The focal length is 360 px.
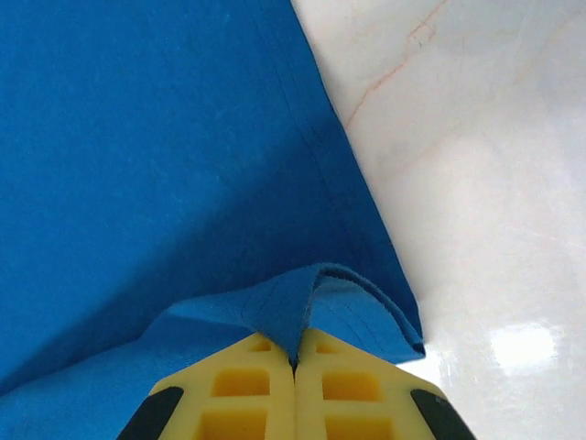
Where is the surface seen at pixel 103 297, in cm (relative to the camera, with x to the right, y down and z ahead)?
(-11.6, 4.8, 22.2)

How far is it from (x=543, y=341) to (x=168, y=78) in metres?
0.218

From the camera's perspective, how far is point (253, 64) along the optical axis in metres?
0.175

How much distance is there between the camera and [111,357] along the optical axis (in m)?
0.217

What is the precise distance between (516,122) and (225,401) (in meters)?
0.154

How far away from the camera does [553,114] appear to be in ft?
0.471

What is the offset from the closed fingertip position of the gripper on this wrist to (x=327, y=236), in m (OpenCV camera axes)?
(0.016, -0.025, 0.082)

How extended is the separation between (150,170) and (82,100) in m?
0.058

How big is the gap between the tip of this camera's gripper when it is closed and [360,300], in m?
0.066

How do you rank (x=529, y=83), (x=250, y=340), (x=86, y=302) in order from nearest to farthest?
(x=250, y=340), (x=529, y=83), (x=86, y=302)

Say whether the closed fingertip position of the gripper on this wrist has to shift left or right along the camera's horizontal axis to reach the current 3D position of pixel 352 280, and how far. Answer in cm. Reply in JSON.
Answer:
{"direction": "right", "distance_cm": 2.3}

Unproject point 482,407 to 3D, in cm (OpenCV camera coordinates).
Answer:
(9.0, 8.8, 16.7)

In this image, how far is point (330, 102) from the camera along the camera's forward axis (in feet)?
0.552

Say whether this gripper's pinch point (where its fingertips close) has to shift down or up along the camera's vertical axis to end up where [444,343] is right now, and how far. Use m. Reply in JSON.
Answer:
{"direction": "down", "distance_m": 0.024}

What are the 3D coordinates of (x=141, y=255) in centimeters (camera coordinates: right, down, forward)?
(-8.8, 2.1, 21.1)

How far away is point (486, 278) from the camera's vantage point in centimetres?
15.9

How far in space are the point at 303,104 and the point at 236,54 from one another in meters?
0.042

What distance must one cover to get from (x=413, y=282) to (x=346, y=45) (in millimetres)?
114

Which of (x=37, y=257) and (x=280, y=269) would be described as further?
(x=37, y=257)

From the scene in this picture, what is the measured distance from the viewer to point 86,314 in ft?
0.746

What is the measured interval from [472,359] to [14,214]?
283 millimetres

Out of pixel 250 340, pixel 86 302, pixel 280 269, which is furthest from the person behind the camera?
pixel 86 302

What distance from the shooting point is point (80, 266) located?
0.738 ft

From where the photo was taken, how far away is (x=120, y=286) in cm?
21.8

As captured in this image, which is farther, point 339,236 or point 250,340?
point 339,236

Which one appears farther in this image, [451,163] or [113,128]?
[113,128]

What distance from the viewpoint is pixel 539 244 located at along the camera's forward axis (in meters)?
0.151
